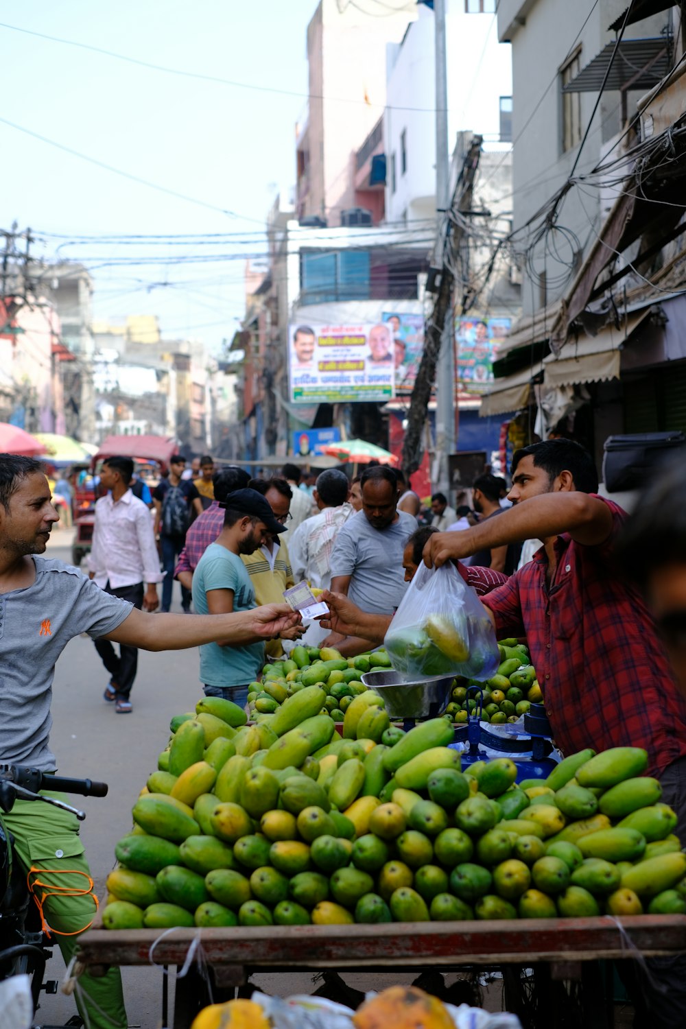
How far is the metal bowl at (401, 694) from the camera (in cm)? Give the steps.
Endpoints: (361, 679), (451, 689)
Physical span ≈ 30.6 cm
Span in pixels = √((451 - 361)² + (689 - 679)²) = 91 px
Focal length ≈ 1000 px
Distance from the camera = focal length × physical span / span in pixels = 1000 × 30.6 / 91 = 336.3 cm
